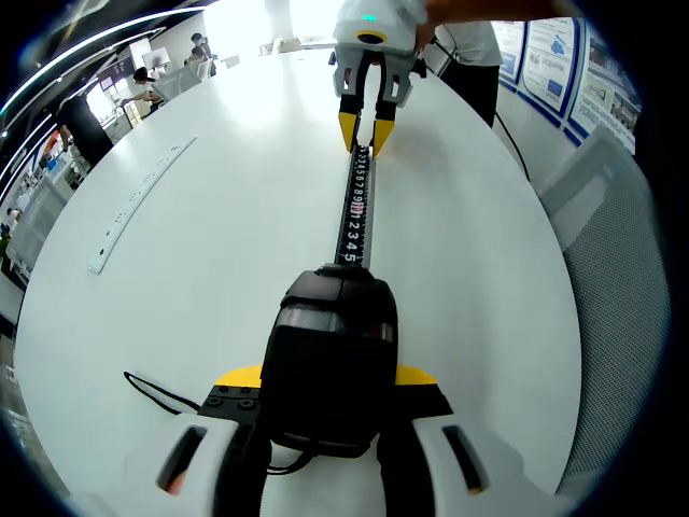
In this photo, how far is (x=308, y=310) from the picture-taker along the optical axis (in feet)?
0.22

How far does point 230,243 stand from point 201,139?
0.919ft

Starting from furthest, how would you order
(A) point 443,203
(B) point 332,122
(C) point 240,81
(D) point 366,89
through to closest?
(C) point 240,81, (D) point 366,89, (B) point 332,122, (A) point 443,203

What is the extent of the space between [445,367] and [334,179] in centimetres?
20.0

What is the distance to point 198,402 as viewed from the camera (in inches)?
4.62

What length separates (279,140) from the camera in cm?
27.9

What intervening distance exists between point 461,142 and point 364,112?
170 mm

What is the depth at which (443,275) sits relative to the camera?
166 millimetres

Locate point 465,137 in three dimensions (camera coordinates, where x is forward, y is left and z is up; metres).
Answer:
(0.294, -0.222, 0.210)

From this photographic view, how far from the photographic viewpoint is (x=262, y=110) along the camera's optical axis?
0.36 m

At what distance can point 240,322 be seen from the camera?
0.15 meters

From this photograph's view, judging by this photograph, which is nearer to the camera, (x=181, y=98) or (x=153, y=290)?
(x=153, y=290)

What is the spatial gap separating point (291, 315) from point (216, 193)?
0.717 ft

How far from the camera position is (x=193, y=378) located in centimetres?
12.6

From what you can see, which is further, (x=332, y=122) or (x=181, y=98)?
(x=181, y=98)

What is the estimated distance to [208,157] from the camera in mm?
272

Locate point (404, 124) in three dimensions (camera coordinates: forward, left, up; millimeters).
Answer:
(303, -112, 219)

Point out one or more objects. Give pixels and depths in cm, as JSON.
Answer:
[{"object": "black tape measure case", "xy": [332, 324], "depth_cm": 6.5}, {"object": "white table", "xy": [216, 270], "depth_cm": 17.3}]
